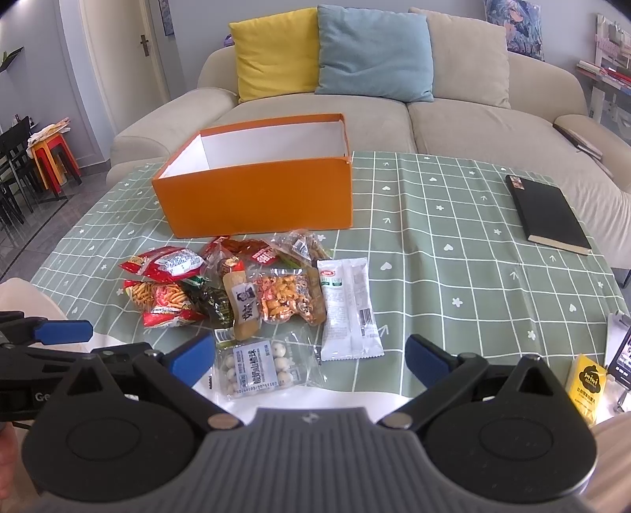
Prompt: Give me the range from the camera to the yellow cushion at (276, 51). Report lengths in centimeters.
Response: That's 95.4 centimeters.

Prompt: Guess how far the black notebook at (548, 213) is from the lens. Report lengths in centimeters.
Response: Around 40.0 centimeters.

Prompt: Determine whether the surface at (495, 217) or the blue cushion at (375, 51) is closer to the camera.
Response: The surface at (495, 217), I think.

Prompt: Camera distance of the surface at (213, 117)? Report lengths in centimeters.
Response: Depth: 100.7 centimeters.

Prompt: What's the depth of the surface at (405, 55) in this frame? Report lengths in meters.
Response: Depth: 0.813 meters.

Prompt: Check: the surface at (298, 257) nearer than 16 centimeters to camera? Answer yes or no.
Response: no

